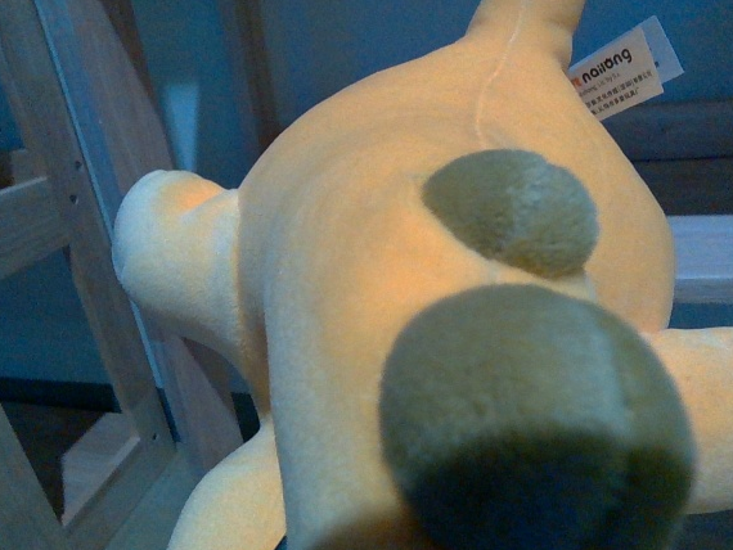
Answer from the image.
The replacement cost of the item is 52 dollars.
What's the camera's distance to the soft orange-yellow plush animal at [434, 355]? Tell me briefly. Depth: 6.1 cm.
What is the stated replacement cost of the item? The stated replacement cost is 52 dollars.
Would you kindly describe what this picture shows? The picture shows a yellow-orange plush toy with olive-coloured rounded parts and a printed tag, in front of wooden framing and a bluish background.
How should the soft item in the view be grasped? It should be gripped gently around its padded body, without pulling on any loose or attached parts.
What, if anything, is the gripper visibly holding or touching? Nothing that can be clearly seen.
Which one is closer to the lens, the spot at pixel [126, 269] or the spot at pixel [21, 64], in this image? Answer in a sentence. It's the spot at pixel [126, 269].
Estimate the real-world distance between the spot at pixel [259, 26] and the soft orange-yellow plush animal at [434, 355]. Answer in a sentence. I get 60.8 cm.
